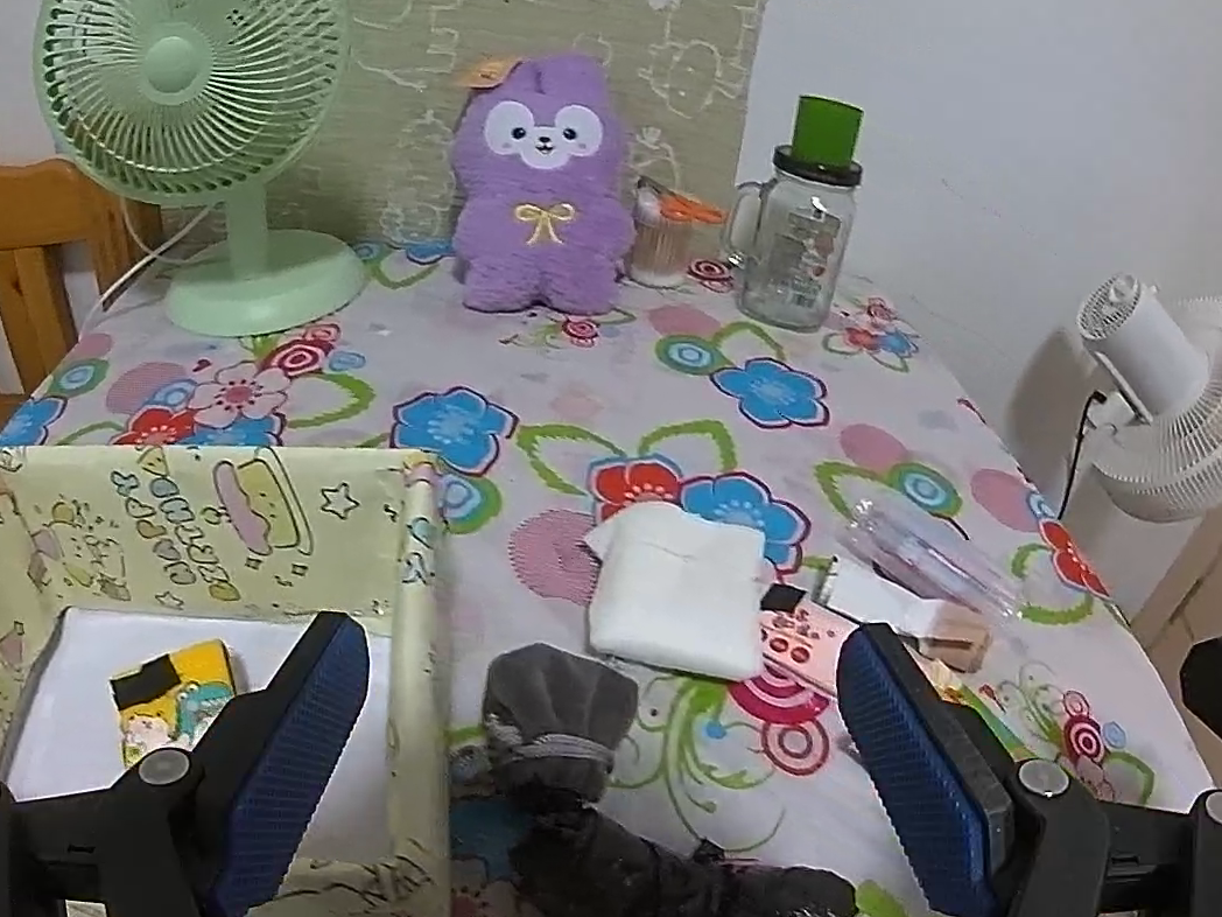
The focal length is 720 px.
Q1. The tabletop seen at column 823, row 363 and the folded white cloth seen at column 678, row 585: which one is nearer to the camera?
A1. The folded white cloth.

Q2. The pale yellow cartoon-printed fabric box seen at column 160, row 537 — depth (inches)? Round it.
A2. Around 9 in.

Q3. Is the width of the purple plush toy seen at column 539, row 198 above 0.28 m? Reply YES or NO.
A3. NO.

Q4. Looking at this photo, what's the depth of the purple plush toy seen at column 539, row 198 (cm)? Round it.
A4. Around 51 cm.

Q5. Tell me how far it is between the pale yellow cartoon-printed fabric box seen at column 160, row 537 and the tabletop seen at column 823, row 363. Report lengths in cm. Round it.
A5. Around 46 cm.

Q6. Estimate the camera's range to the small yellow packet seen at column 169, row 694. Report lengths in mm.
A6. Around 214 mm.

